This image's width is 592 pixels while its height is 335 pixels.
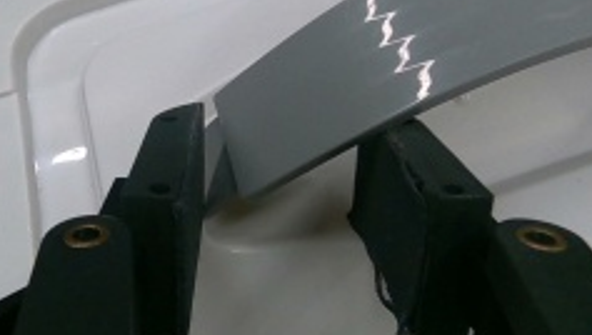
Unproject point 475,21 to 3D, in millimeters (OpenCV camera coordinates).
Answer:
(29, -24, 91)

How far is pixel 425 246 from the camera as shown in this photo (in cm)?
7.9

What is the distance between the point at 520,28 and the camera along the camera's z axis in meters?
0.090

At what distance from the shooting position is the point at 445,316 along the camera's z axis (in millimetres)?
84

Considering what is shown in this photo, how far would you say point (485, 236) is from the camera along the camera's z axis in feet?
0.259

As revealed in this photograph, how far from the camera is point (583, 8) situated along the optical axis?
0.304 feet

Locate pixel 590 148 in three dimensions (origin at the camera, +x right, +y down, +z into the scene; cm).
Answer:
(9.6, -0.7, 18.8)

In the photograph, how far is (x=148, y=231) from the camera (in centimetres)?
7.6

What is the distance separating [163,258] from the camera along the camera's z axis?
77 mm

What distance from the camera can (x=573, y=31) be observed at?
0.091 meters

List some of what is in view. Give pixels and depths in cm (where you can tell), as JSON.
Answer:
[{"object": "grey handle", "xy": [480, 13], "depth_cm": 9.2}, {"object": "white lid", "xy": [83, 61]}]
